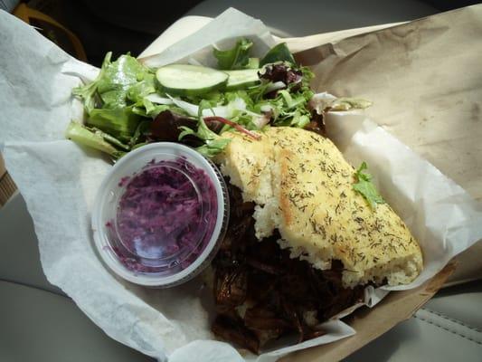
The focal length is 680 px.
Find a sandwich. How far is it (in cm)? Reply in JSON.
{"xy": [299, 239], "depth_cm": 34.5}
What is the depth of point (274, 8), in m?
0.48
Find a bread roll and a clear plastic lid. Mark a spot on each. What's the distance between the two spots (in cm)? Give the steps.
Bread roll: pixel (319, 206), depth ≈ 35.1 cm
Clear plastic lid: pixel (161, 214), depth ≈ 36.6 cm
Difference across the image ≈ 8.3 cm
Depth difference = 36.6 − 35.1 = 1.5 cm
Total distance = √(difference across the image² + depth difference²) = √(8.3² + 1.5²) = 8.4 cm
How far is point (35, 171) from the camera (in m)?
0.36
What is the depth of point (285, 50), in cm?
42.2
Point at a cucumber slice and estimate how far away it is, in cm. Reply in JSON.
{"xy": [190, 79], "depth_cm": 41.2}
